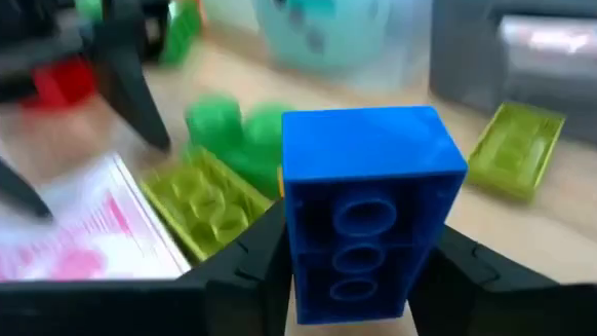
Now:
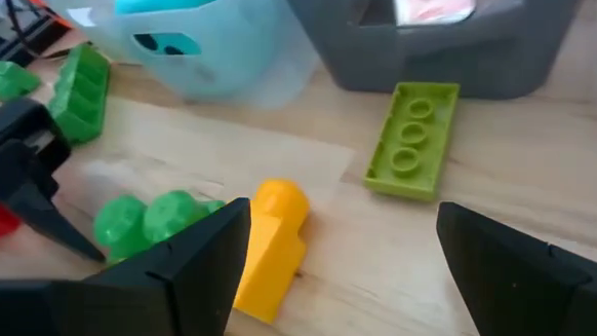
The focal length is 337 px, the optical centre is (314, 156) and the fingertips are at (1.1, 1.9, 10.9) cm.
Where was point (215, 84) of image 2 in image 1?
[321, 55]
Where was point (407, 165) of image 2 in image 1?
[507, 163]
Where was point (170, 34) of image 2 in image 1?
out of view
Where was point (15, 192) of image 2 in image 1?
[119, 47]
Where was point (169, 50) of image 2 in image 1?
[295, 9]
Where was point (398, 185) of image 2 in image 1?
[498, 171]
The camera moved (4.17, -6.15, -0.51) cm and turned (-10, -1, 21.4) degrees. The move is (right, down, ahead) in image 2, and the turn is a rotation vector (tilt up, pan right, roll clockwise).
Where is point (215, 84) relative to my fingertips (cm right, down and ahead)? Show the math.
In image 1: (321, 55)
Lens distortion: small
Without the rotation = (321, 55) rotated by (10, 1, -21.4) degrees = (276, -8)
Parallax in y = -8 - 84 = -92 px
Pixels from centre = -8 - 156 = -164 px
Depth = (focal length * move down - pixels from centre * move ahead) / parallax = (337 * (-6.15) - (-164) * (-0.51)) / (-92) = (-2072.55 - 83.64) / (-92) = -2156.19 / (-92) = 23.4 cm
Right of the camera = (x - centre x) * depth / focal length = (215 - 314) * 23.4 / 337 = -6.9 cm
Down from the camera = (y - centre y) * depth / focal length = (84 - 156) * 23.4 / 337 = -5.0 cm
From the fingertips = (right, down, depth) - fingertips = (-6.9, -5.0, 23.4) - (1.1, 1.9, 10.9) = (-8.0, -6.9, 12.5) cm
If I closed now, would that point be between the fingertips? no
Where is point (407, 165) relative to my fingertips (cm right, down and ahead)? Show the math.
In image 1: (507, 163)
Lens distortion: small
Without the rotation = (507, 163) rotated by (10, 1, -21.4) degrees = (498, 29)
Parallax in y = 29 - 165 = -136 px
Pixels from centre = 29 - 156 = -127 px
Depth = (focal length * move down - pixels from centre * move ahead) / parallax = (337 * (-6.15) - (-127) * (-0.51)) / (-136) = (-2072.55 - 64.77) / (-136) = -2137.32 / (-136) = 15.7 cm
Right of the camera = (x - centre x) * depth / focal length = (407 - 314) * 15.7 / 337 = 4.3 cm
Down from the camera = (y - centre y) * depth / focal length = (165 - 156) * 15.7 / 337 = 0.4 cm
From the fingertips = (right, down, depth) - fingertips = (4.3, 0.4, 15.7) - (1.1, 1.9, 10.9) = (3.2, -1.5, 4.8) cm
If I closed now, would that point be between the fingertips? no
